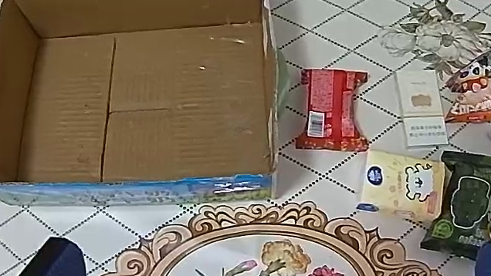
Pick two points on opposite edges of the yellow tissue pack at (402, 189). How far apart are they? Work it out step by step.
Real span ≈ 6.9 cm
Opposite edges: (398, 214), (408, 155)
Span in the image = √((408 − 398)² + (214 − 155)²) = 60 px
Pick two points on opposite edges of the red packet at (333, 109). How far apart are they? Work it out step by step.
Real span ≈ 10.2 cm
Opposite edges: (331, 150), (336, 69)
Span in the image = √((336 − 331)² + (150 − 69)²) = 81 px
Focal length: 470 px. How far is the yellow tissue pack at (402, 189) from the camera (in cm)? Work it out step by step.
Distance from the camera = focal length × real span / span in the image = 470 × 6.9 / 60 = 54.0 cm
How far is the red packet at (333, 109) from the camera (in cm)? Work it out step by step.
Distance from the camera = focal length × real span / span in the image = 470 × 10.2 / 81 = 59.2 cm
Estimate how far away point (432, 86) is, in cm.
61.4
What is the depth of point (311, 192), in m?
0.558
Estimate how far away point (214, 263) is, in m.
0.519
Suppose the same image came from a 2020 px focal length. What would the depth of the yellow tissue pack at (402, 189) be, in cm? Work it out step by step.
Distance from the camera = focal length × real span / span in the image = 2020 × 6.9 / 60 = 232.3 cm
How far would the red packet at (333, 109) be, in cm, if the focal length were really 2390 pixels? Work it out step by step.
Distance from the camera = focal length × real span / span in the image = 2390 × 10.2 / 81 = 301.0 cm
